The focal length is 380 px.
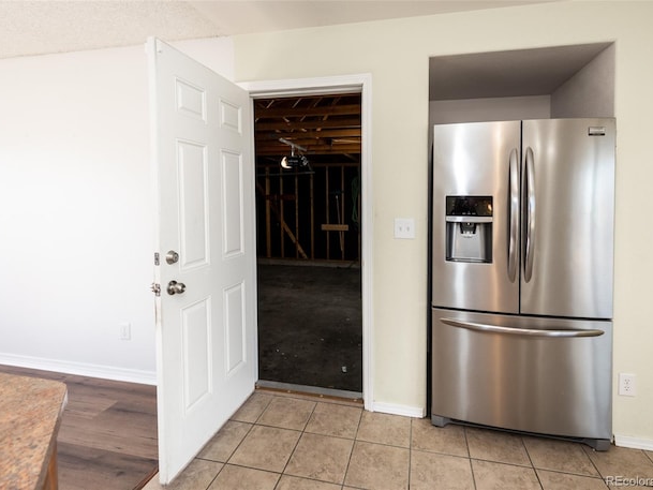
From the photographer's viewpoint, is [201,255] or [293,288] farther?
[293,288]

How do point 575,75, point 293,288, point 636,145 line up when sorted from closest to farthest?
point 636,145, point 575,75, point 293,288

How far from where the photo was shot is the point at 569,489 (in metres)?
1.77

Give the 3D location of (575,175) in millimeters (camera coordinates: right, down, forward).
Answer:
(1326, -371, 1993)

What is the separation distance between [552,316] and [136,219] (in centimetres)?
280

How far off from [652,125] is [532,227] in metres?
0.84

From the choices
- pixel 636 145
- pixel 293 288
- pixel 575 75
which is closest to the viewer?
pixel 636 145

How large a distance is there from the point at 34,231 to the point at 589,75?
4.13 m

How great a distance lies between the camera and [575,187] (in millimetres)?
1999

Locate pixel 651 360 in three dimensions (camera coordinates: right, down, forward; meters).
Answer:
(1.79, 0.64, 2.05)

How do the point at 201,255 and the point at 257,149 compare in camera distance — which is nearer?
the point at 201,255

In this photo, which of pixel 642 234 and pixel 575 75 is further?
pixel 575 75

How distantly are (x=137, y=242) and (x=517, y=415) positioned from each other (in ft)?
9.00

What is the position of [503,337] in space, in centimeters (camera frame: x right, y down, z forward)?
(100, 52, 212)

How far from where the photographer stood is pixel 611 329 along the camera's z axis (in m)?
2.04

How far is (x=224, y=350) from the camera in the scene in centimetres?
234

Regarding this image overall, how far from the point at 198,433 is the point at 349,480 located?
32.7 inches

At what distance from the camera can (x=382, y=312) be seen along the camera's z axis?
7.98ft

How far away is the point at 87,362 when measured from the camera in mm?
3021

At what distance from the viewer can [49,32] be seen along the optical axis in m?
2.52

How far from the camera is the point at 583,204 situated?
200 cm

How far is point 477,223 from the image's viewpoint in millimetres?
2201

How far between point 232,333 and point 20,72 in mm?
2641
